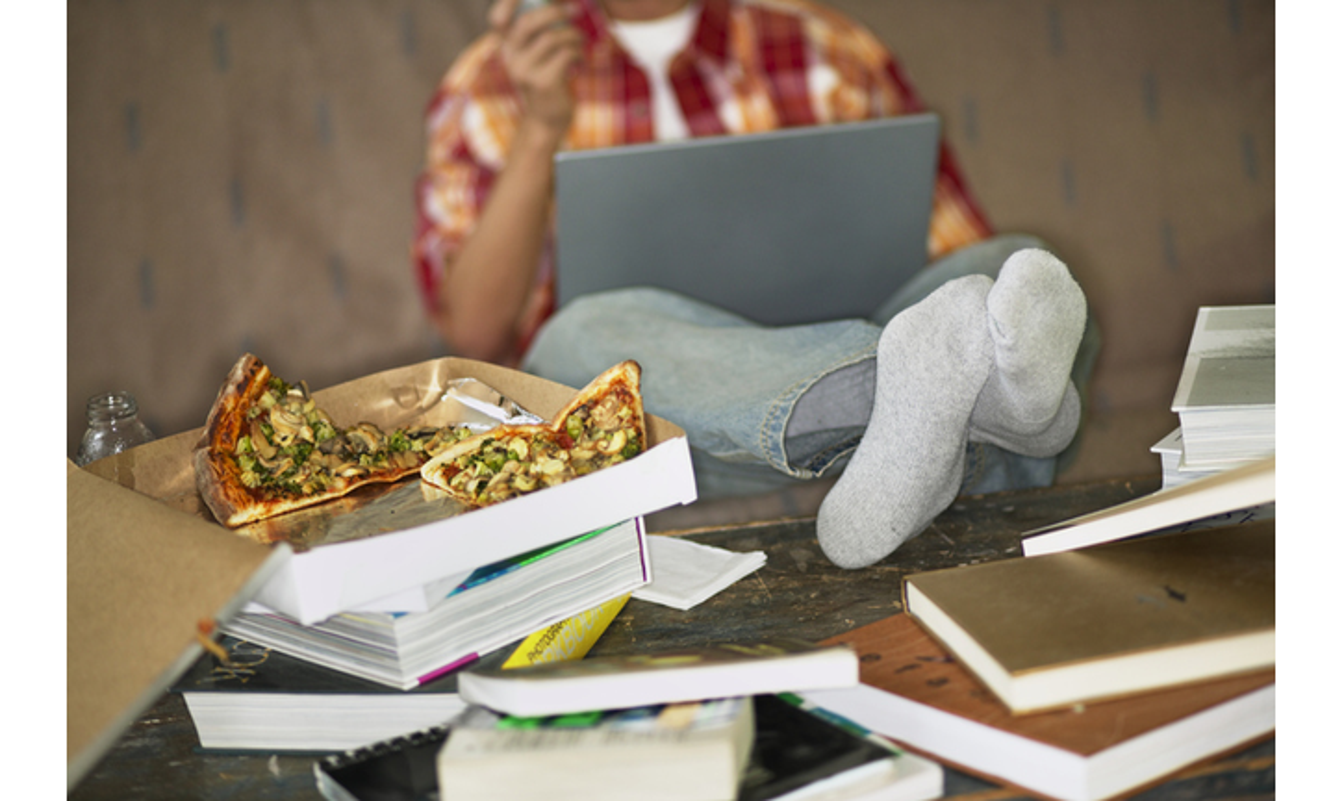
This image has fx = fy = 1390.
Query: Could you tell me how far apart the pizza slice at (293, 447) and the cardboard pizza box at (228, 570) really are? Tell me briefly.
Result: About 23.7 cm apart.
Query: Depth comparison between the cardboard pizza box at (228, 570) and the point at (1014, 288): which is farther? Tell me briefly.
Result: I think the point at (1014, 288).
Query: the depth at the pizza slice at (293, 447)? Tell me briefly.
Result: That's 96.3 cm.
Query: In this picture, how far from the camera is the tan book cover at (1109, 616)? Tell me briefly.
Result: Roughly 76.6 cm.
